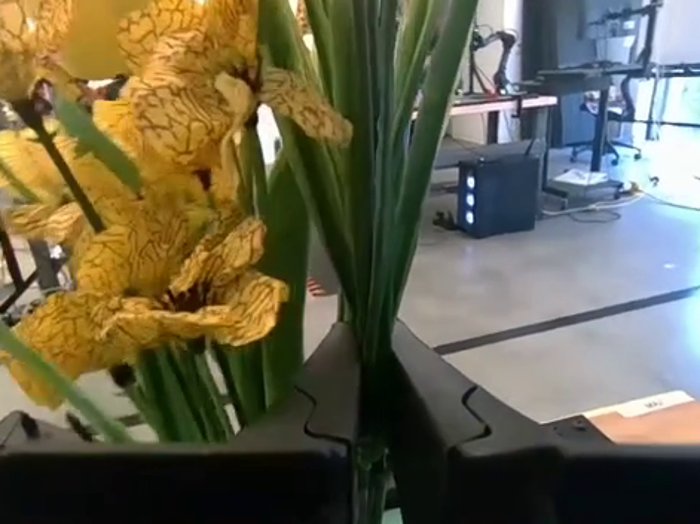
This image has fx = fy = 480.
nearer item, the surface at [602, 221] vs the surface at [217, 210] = surface at [217, 210]
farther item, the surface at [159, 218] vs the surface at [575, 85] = surface at [575, 85]
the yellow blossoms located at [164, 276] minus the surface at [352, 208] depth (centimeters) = 2.4
